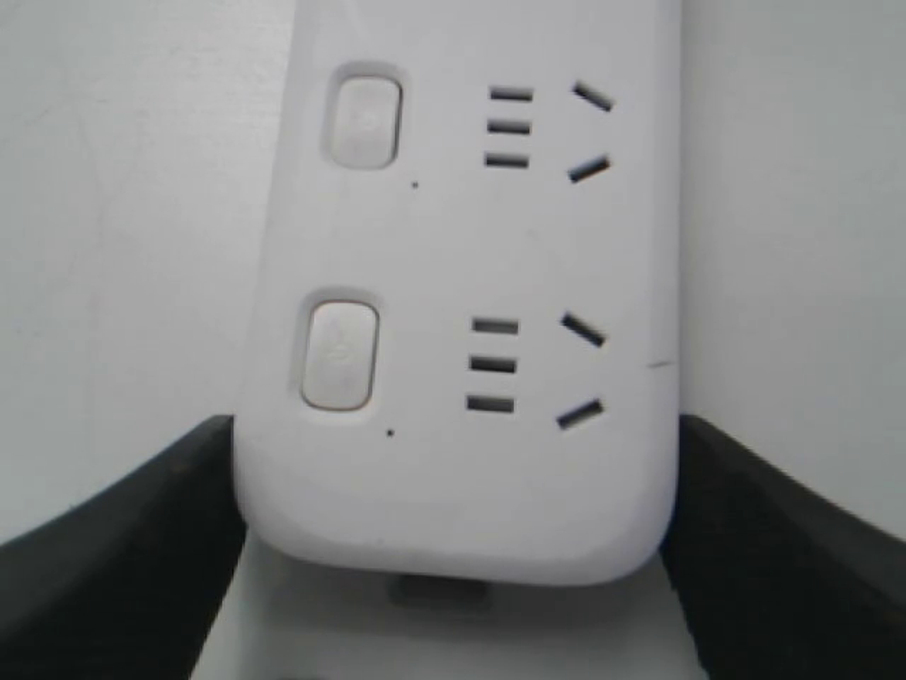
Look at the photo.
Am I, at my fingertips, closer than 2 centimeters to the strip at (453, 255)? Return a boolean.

false

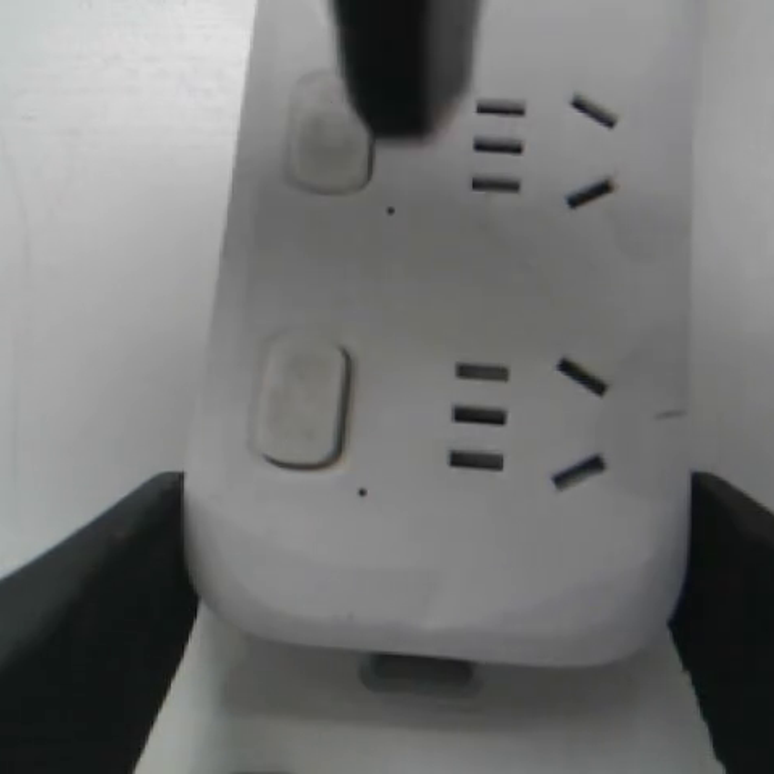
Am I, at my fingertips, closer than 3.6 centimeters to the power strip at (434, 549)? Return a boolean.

true

